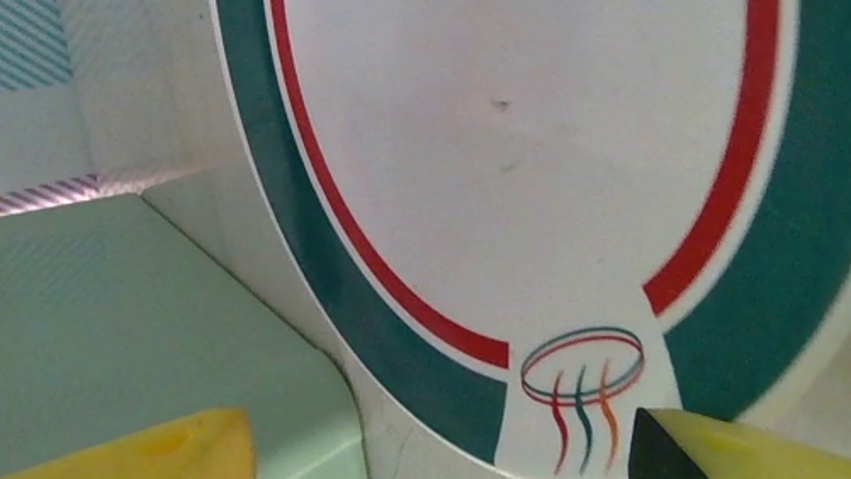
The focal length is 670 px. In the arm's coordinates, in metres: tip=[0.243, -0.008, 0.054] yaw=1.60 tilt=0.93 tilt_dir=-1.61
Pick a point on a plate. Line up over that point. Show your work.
Plate: at (581, 53)
Going straight down, the gripper lands at: (626, 339)
Error right in the image ≈ -0.015 m
Error up in the image ≈ 0.047 m
Image right, in the arm's axes = (cos(yaw), sin(yaw)) = (cos(1.60), sin(1.60)) = (-0.029, 1.000)
Image up, in the arm's axes = (-sin(yaw), cos(yaw)) = (-1.000, -0.029)
Move = error right · image right + error up · image up = -0.015 · (-0.029, 1.000) + 0.047 · (-1.000, -0.029) = (-0.047, -0.016) m
Goal = tip + move = (0.243, -0.008) + (-0.047, -0.016) = (0.196, -0.024) m
Length of the move = √((-0.047)² + (-0.016)²) = 0.050 m
Lined up already (within 0.02 m)? 0.050 ≥ 0.02, so no
